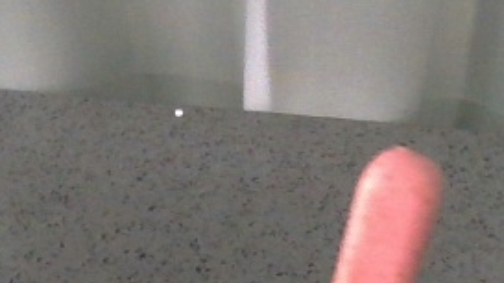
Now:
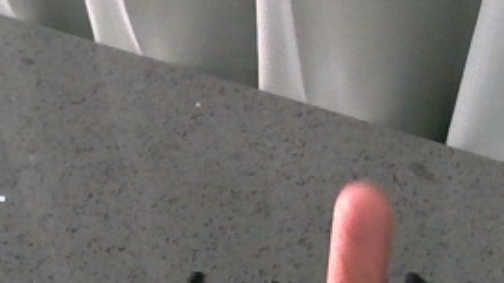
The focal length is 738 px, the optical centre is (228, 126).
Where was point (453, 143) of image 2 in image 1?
out of view
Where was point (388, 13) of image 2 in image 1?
out of view
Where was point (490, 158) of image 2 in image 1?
out of view
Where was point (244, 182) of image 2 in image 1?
out of view
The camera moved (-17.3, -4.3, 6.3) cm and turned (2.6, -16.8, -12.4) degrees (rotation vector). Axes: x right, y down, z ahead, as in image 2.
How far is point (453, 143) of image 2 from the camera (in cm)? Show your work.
In image 1: out of view, so can't triangulate
Depth: about 40.7 cm
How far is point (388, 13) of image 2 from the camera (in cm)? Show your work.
In image 1: out of view, so can't triangulate
Depth: about 38.9 cm
